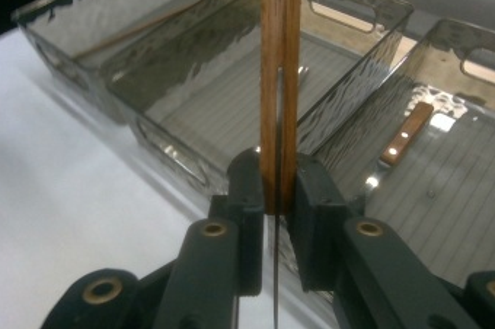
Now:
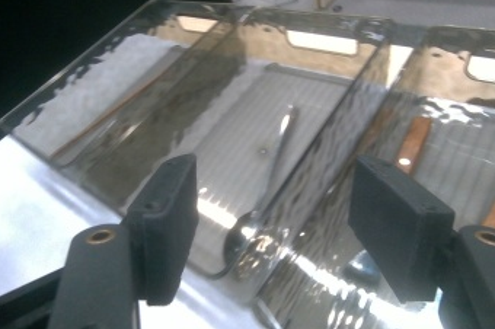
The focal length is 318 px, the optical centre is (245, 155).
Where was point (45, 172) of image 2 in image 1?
[49, 79]
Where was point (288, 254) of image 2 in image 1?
hidden
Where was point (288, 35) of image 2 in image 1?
[312, 0]
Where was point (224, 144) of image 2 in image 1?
[235, 88]
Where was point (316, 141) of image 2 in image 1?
[331, 92]
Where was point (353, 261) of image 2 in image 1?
hidden
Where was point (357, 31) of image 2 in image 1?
[378, 9]
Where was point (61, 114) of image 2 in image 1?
[75, 25]
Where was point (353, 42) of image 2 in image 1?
[370, 20]
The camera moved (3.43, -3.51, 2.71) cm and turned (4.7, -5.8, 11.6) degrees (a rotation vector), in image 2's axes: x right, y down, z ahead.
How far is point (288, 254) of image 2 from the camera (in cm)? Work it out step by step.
Match in image 1: hidden, so can't triangulate
Depth ≈ 17.3 cm
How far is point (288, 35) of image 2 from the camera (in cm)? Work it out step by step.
Match in image 1: (312, 0)
Lens distortion: small
Corrected for the turn = (312, 0) rotated by (-4.7, 5.8, -11.6) degrees = (313, 15)
Parallax in x = 313 - 288 = 25 px
Pixels from centre = 313 - 245 = 68 px
Depth = (focal length · move right - pixels from centre · move ahead) / parallax = (318 · 3.43 - 68 · 2.71) / 25 = (1090.74 - 184.28) / 25 = 906.46 / 25 = 36.3 cm
